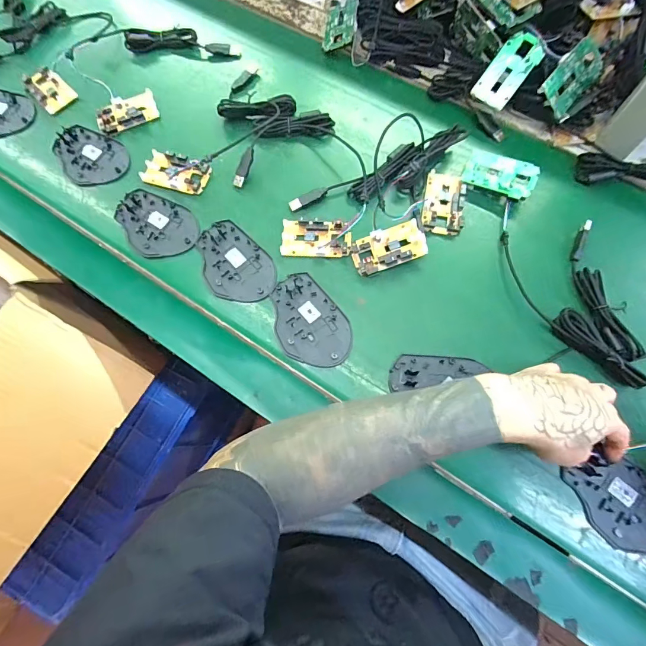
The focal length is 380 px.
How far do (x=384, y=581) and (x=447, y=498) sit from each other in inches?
3.93

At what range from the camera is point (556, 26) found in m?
0.46

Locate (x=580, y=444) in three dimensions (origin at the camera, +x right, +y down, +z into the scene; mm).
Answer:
(198, 93, 293)

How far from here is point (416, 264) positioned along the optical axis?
43.2cm

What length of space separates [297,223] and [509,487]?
352mm

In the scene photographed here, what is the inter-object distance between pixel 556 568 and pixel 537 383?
16.7 cm

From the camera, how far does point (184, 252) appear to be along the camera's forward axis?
0.45 m

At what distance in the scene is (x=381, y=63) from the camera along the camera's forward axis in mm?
522

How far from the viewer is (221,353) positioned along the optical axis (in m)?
0.40

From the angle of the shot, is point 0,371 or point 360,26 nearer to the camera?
point 0,371

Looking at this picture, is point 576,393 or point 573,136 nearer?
point 576,393

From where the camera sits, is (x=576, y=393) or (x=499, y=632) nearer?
(x=576, y=393)

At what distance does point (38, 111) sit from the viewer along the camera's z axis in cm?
52.8

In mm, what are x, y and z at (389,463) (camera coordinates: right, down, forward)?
(49, 104, 284)

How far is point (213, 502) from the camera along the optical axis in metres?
0.24

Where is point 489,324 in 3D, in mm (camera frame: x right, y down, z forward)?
(176, 2, 403)

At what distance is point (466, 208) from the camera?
0.44m

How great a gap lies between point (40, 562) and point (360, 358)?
30.76 inches

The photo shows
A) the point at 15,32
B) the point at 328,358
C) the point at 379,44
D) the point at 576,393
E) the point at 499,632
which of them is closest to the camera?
the point at 576,393

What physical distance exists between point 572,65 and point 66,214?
0.62m

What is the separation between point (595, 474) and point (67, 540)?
34.56 inches

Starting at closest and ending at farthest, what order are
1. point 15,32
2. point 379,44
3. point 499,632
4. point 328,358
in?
point 328,358, point 499,632, point 379,44, point 15,32

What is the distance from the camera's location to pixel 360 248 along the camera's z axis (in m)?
0.43
